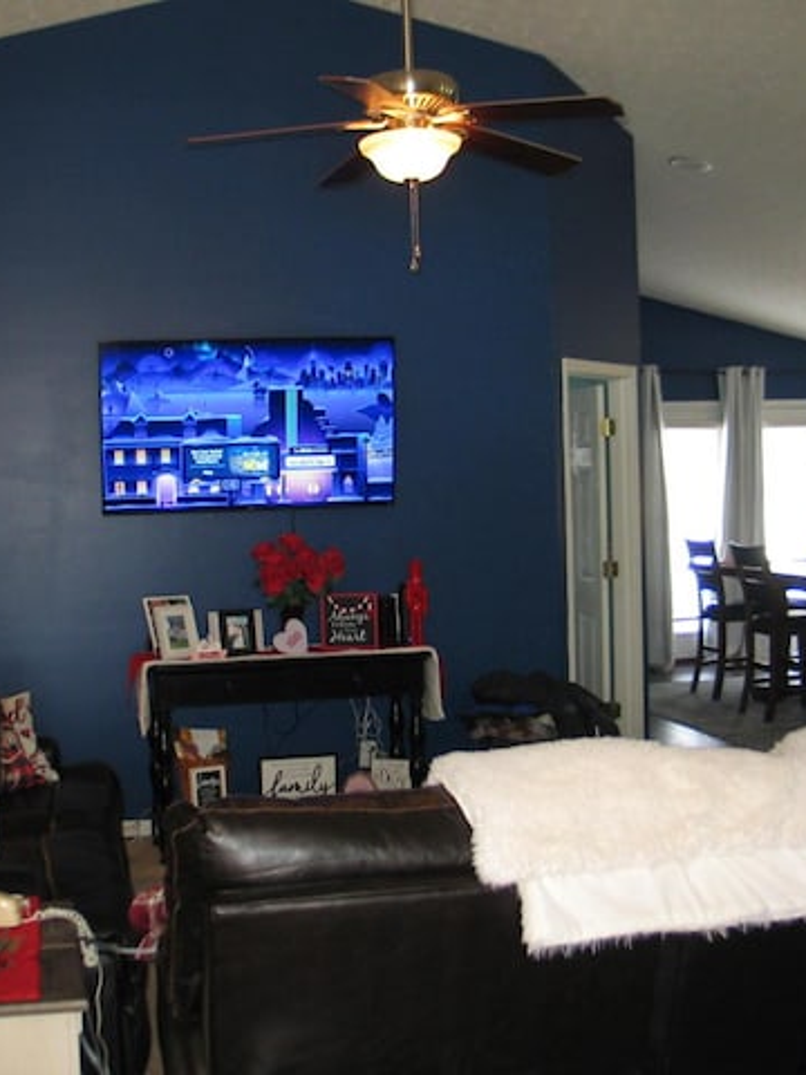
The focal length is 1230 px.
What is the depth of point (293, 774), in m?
5.38
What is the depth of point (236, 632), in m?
5.11
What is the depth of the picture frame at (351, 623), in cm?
518.8
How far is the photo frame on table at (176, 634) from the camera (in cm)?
503.1
